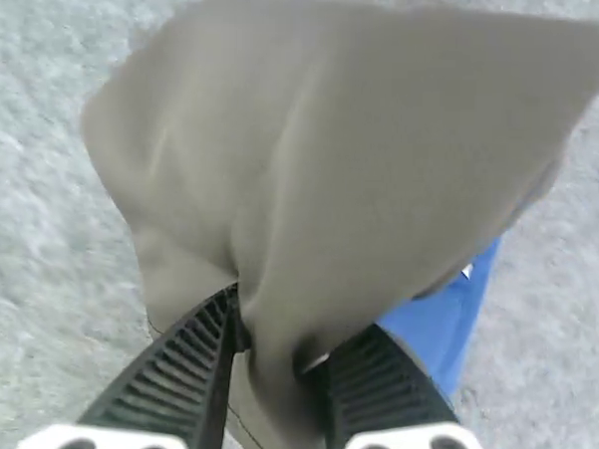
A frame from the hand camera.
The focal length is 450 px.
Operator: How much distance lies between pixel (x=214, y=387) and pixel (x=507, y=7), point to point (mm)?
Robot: The distance is about 312 mm.
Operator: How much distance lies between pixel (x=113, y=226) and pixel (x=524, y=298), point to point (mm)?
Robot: The distance is about 287 mm.
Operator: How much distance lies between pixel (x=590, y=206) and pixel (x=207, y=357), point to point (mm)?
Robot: The distance is about 336 mm.
